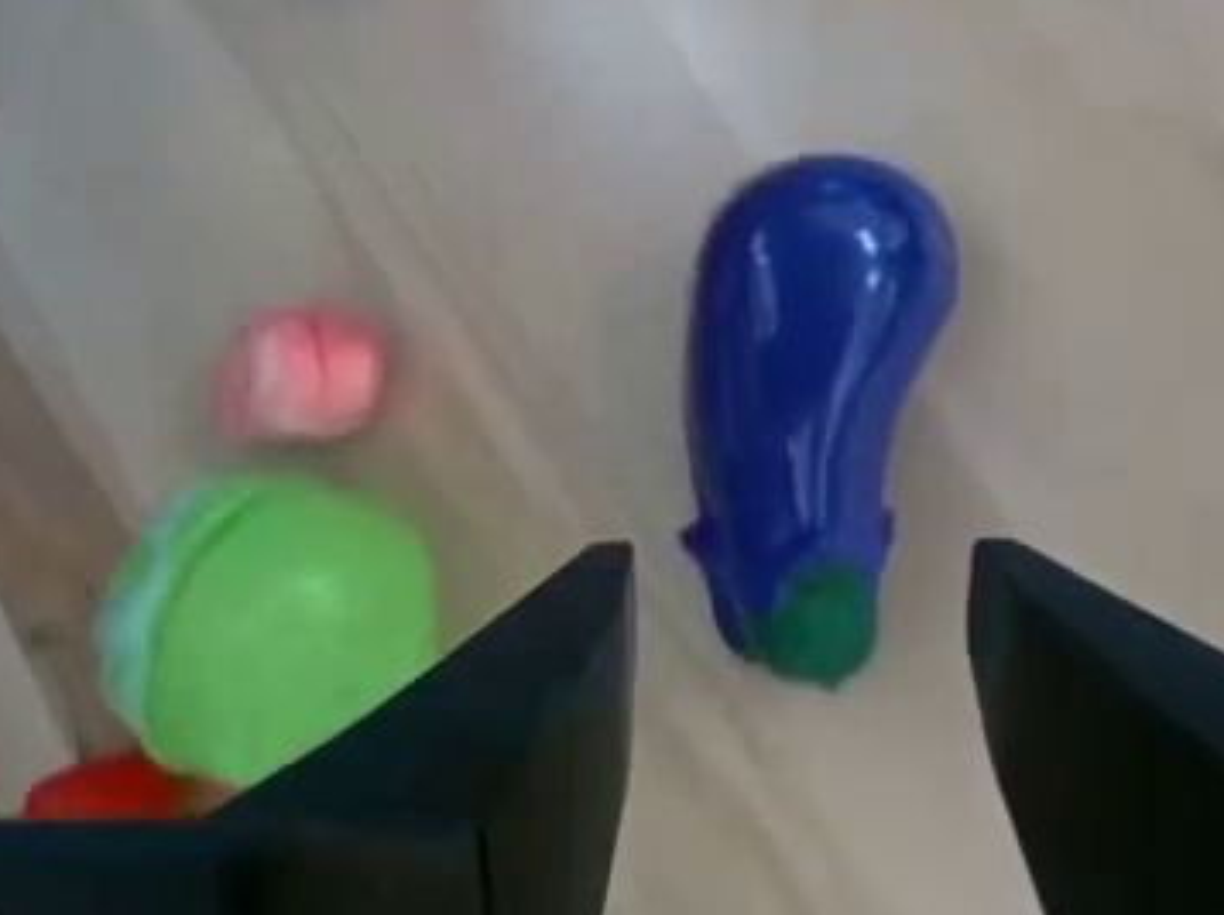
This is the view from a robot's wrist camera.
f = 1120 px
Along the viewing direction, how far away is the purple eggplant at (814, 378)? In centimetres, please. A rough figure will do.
15 cm
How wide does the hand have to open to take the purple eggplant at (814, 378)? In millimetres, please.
29 mm
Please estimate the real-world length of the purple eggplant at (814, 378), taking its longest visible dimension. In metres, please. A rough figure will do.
0.07 m
